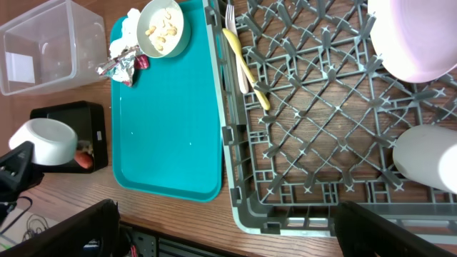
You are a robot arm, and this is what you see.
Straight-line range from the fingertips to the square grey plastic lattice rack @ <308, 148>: 328 millimetres.
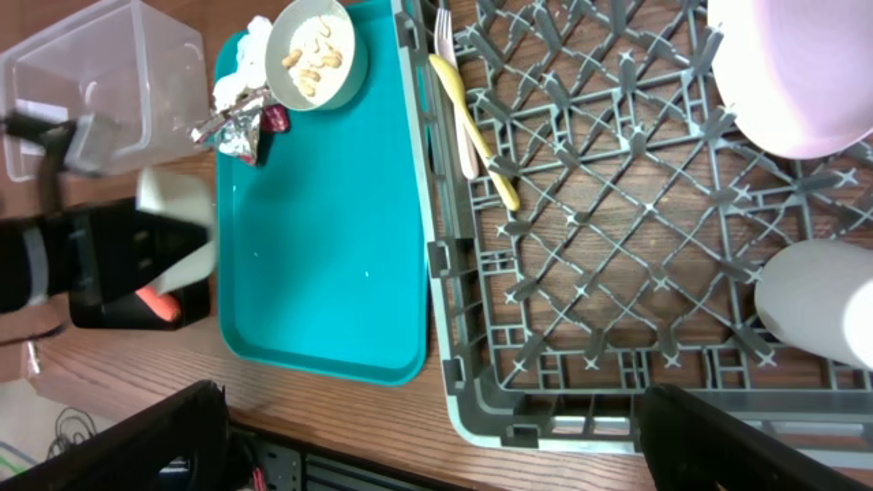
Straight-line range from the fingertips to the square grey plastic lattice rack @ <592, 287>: 327 millimetres.
